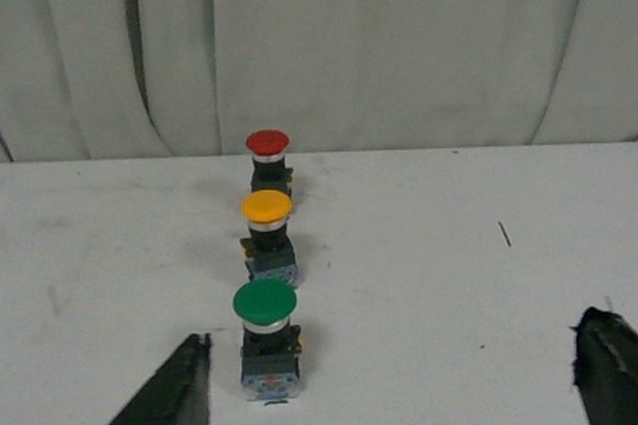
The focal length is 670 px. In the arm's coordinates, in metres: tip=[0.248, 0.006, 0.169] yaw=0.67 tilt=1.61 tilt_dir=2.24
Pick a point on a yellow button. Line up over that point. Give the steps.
Yellow button: at (269, 235)
Going straight down, the gripper lands: below the picture
Error right in the picture ≈ -0.045 m
Error up in the picture ≈ 0.339 m
Picture right, in the arm's axes = (cos(yaw), sin(yaw)) = (cos(0.67), sin(0.67)) = (0.784, 0.621)
Picture up, in the arm's axes = (-sin(yaw), cos(yaw)) = (-0.621, 0.784)
Move = error right × picture right + error up × picture up = -0.045 × (0.784, 0.621) + 0.339 × (-0.621, 0.784) = (-0.246, 0.238) m
Target = tip + move = (0.248, 0.006) + (-0.246, 0.238) = (0.002, 0.244) m
Length of the move = √((-0.246)² + 0.238²) = 0.342 m
Already lined up (within 0.02 m)? 0.342 ≥ 0.02, so no
